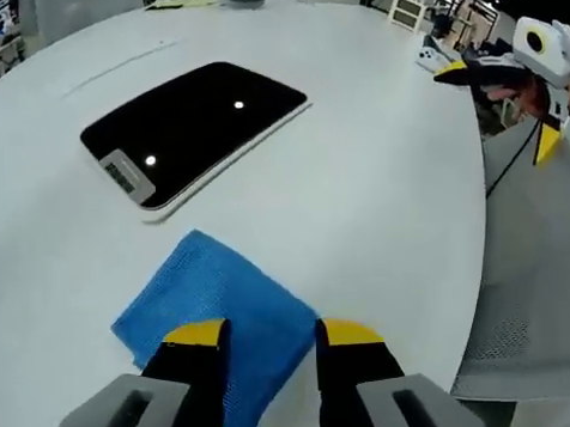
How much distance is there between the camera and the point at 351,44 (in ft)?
1.616

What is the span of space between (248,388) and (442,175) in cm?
29.5

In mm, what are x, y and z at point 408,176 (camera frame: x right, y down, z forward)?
(135, -39, 249)

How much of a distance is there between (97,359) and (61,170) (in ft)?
0.630

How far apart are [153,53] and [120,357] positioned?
0.458m

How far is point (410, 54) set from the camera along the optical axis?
0.590 metres

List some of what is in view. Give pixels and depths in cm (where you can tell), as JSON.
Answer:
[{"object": "mirror", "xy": [190, 127]}, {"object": "blue cleaning cloth", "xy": [219, 278], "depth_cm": 14.4}, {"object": "white round table", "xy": [371, 178], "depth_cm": 23.5}]

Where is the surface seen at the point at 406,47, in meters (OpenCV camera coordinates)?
(0.424, -0.554, 0.646)

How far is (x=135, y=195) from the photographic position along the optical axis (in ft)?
0.584

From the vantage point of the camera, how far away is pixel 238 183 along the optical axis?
0.678 ft

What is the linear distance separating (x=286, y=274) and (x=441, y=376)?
0.508 feet

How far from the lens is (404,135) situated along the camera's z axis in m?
0.292

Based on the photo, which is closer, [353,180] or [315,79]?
[353,180]

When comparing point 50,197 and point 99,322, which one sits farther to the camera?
point 50,197

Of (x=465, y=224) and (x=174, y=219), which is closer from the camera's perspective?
(x=174, y=219)

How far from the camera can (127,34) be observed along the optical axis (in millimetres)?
413

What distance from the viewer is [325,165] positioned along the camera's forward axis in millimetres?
234

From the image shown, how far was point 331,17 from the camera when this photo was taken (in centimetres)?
68.9
